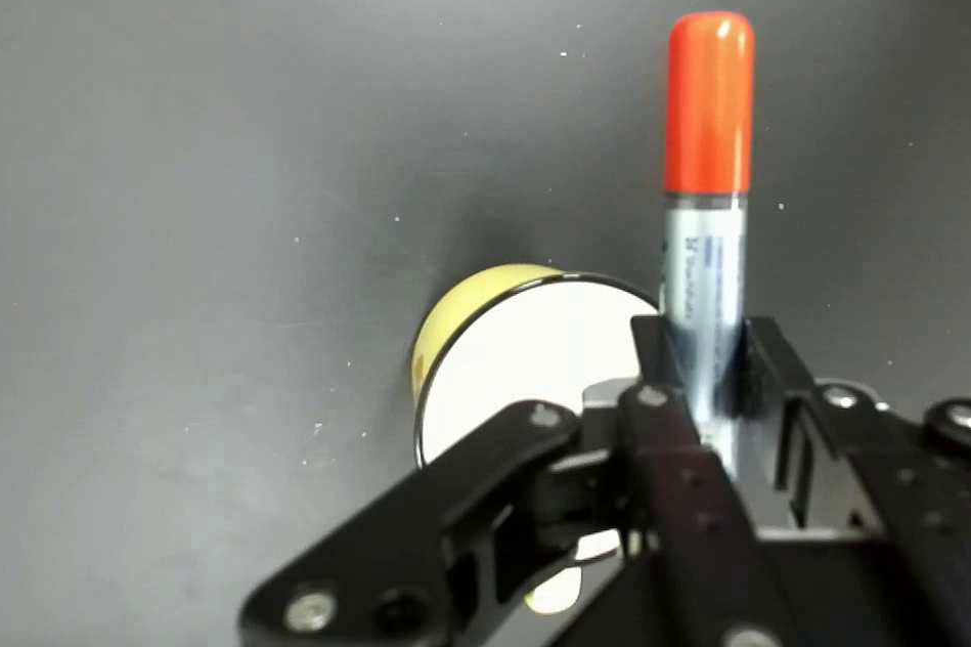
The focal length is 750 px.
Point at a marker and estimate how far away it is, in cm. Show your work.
Pixel: (711, 41)
Edge pixels: (665, 241), (744, 244)
Apparent size = sqrt((744 - 665)**2 + (244 - 241)**2) = 79 px
Real size ~ 1.7 cm
Depth = focal length * real size / apparent size = 750 * 1.7 / 79 = 16.1 cm
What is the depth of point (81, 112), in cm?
26.4
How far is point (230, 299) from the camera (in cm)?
28.5
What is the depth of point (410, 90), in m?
0.29
